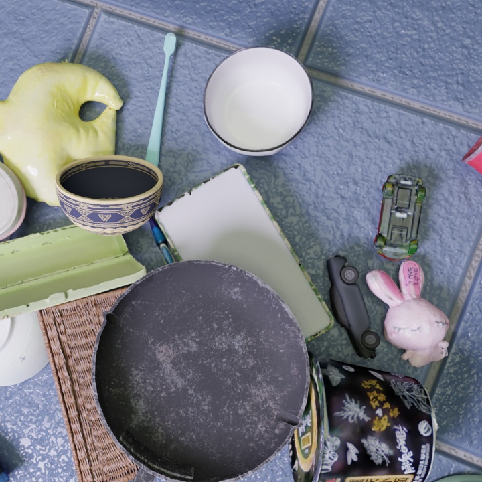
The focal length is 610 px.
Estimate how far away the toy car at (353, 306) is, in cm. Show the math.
Edge pixels: (333, 256), (367, 358)
Real size ≈ 11.3 cm
Size in pixels = √((367 − 333)² + (358 − 256)²) = 108 px
Distance from the camera = focal length × real size / size in pixels = 610 × 11.3 / 108 = 63.8 cm
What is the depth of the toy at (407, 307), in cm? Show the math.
Edge pixels: (404, 260), (438, 361)
Real size ≈ 11.0 cm
Size in pixels = √((438 − 404)² + (361 − 260)²) = 107 px
Distance from the camera = focal length × real size / size in pixels = 610 × 11.0 / 107 = 62.7 cm
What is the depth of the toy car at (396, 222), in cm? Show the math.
Edge pixels: (405, 174), (393, 260)
Real size ≈ 9.2 cm
Size in pixels = √((405 − 393)² + (260 − 174)²) = 87 px
Distance from the camera = focal length × real size / size in pixels = 610 × 9.2 / 87 = 64.5 cm
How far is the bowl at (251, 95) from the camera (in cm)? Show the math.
Edge pixels: (203, 101), (313, 101)
Real size ≈ 11.9 cm
Size in pixels = 313 − 203 = 110 px
Distance from the camera = focal length × real size / size in pixels = 610 × 11.9 / 110 = 66.0 cm
